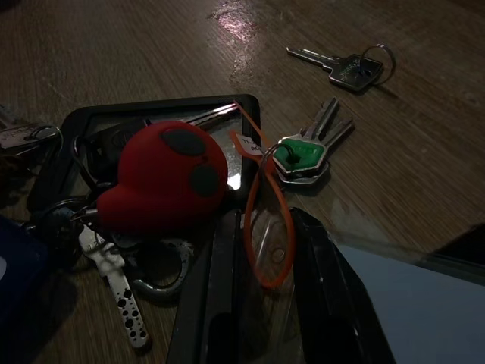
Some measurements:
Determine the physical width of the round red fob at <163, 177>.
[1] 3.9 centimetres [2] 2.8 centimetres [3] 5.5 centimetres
1
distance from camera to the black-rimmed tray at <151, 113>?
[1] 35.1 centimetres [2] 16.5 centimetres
2
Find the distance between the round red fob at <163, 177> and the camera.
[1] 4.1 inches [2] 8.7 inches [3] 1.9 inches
1
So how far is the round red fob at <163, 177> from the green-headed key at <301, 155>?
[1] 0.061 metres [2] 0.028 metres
1
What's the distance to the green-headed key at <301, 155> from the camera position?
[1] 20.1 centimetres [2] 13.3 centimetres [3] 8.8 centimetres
2
